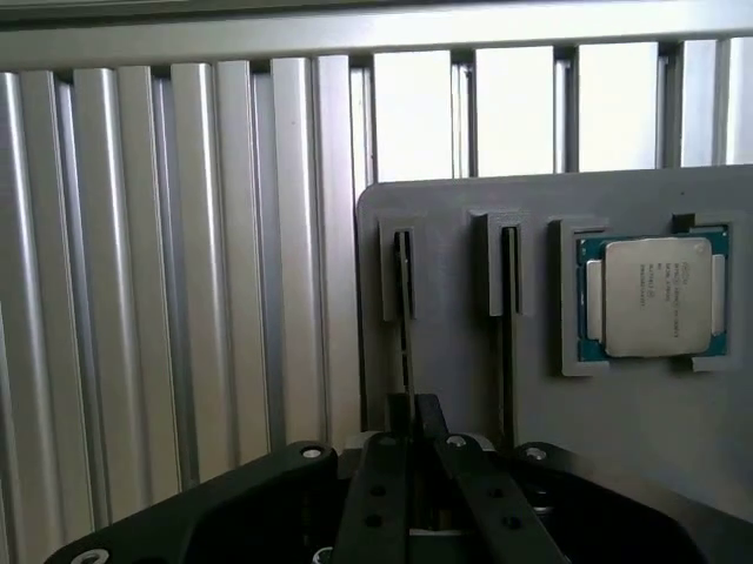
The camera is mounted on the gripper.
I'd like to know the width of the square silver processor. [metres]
I'd estimate 0.038 metres.

